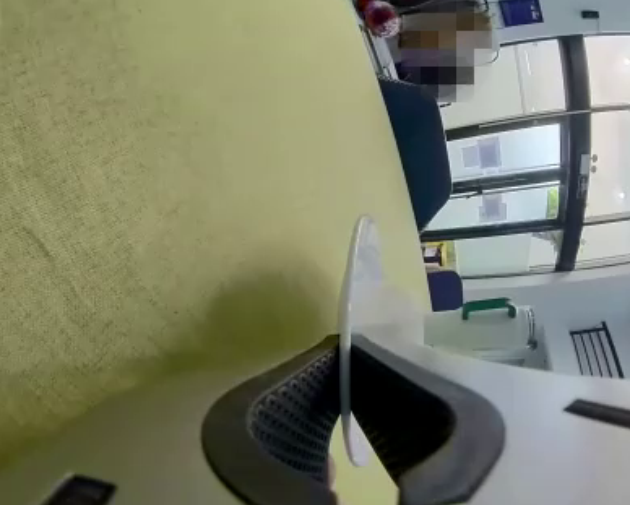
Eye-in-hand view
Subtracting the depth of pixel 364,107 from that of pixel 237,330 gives -0.17 m.
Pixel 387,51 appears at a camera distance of 1.53 m.
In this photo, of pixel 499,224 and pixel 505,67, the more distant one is pixel 499,224.
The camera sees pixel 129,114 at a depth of 0.07 m.
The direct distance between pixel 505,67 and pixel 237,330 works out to 3.54 m.
